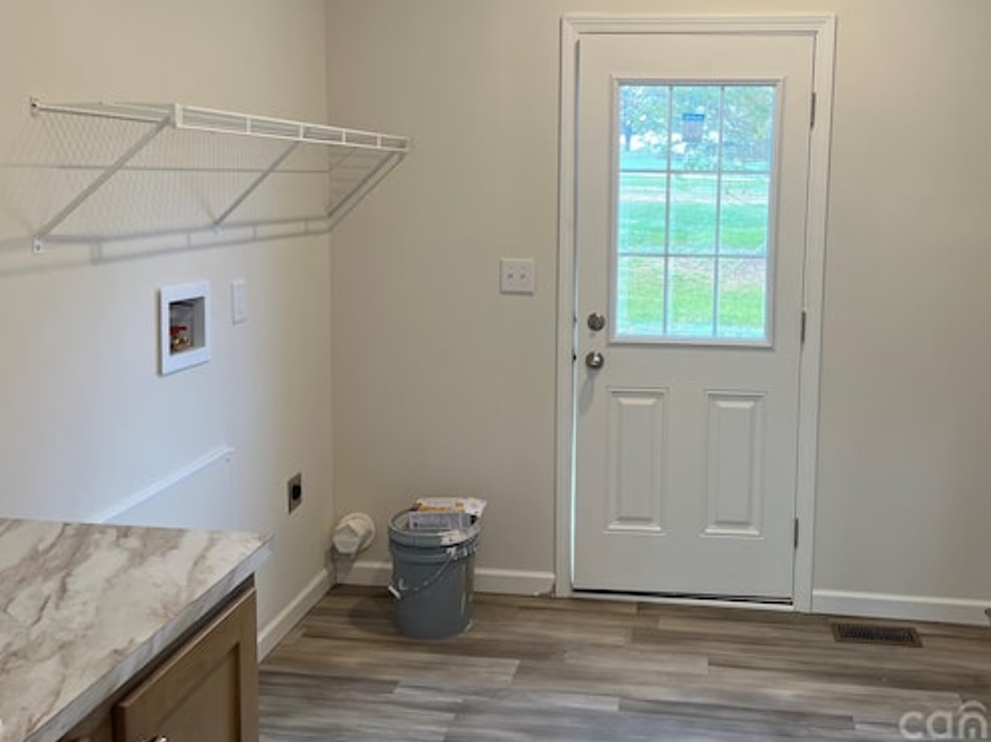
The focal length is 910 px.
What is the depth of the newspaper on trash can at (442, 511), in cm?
306.7
